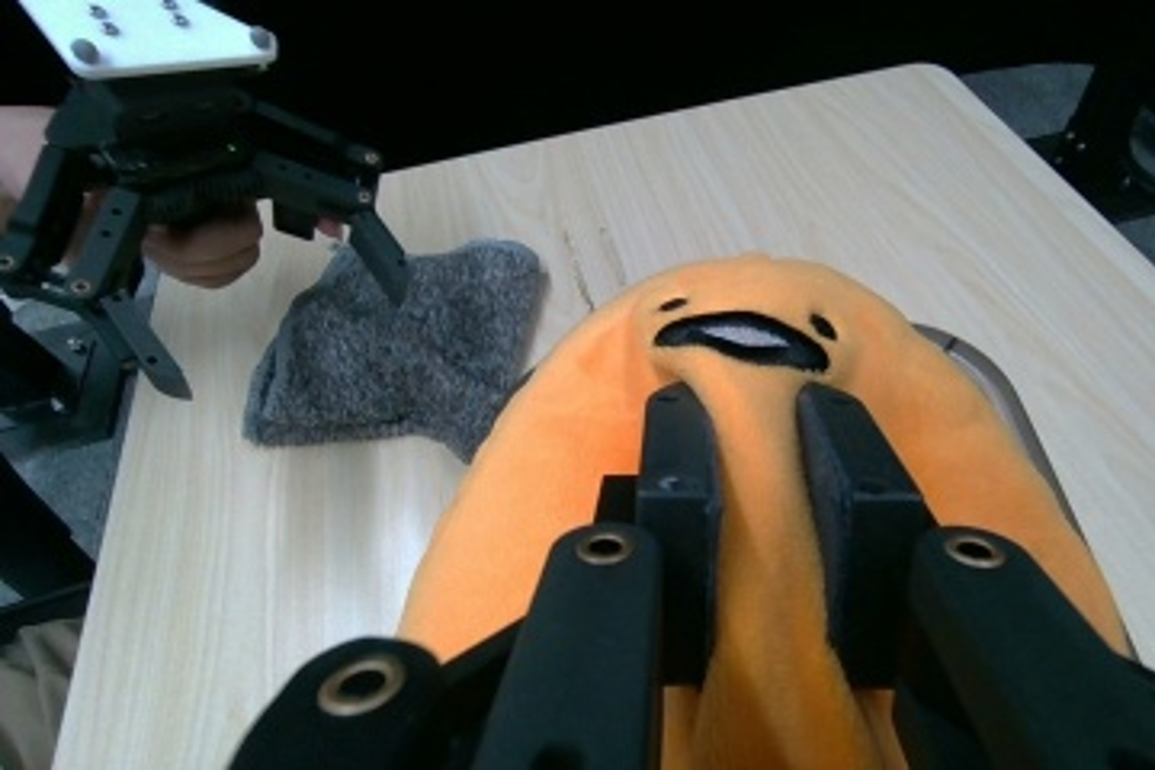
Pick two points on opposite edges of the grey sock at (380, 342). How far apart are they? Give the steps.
Physical size ≈ 13.1 cm
Edges: (277, 334), (526, 354)
Apparent size = √((526 - 277)² + (354 - 334)²) = 250 px
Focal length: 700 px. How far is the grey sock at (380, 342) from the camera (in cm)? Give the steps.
Depth = focal length · physical size / apparent size = 700 · 13.1 / 250 = 36.7 cm
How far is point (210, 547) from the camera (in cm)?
33.6
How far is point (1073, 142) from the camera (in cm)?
146.4
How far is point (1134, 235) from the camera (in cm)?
145.6
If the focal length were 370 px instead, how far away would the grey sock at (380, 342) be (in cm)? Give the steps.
Depth = focal length · physical size / apparent size = 370 · 13.1 / 250 = 19.4 cm
